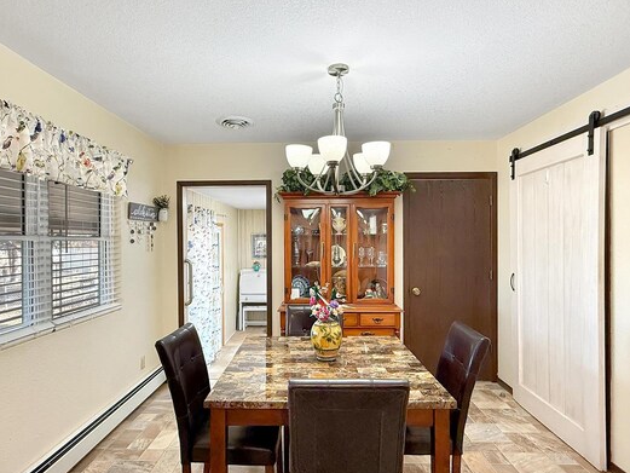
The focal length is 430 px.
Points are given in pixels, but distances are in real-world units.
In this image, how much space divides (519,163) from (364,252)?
1.49m

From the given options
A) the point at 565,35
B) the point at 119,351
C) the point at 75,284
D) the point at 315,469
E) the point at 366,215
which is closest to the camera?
the point at 315,469

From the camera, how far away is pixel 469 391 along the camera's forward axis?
6.61 feet

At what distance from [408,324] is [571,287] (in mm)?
1576

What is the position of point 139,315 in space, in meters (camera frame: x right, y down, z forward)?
(-1.51, 0.68, 3.66)

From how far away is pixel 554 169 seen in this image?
10.1ft

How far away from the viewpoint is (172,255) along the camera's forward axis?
166 inches

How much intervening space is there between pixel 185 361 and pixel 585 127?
2.74 meters

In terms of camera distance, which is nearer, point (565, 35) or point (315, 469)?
point (315, 469)

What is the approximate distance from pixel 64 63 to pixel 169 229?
6.83 ft

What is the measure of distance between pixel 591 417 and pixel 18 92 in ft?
12.2

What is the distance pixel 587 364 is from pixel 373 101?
2.17 m

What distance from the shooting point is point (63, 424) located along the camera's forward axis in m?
2.53

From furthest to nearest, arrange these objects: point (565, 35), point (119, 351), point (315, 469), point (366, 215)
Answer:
1. point (366, 215)
2. point (119, 351)
3. point (565, 35)
4. point (315, 469)

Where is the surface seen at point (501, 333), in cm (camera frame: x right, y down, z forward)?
(175, 91, 403)

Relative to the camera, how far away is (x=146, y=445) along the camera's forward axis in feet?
9.39

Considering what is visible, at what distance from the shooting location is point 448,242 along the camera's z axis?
4.12 metres

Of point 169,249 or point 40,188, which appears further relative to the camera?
point 169,249

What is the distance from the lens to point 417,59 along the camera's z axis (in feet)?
7.46

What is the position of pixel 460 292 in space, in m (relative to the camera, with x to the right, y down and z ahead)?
(1.39, 0.54, 4.12)

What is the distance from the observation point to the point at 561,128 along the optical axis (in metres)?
3.07

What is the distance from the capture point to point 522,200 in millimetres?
3557

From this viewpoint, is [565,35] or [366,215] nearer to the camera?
[565,35]
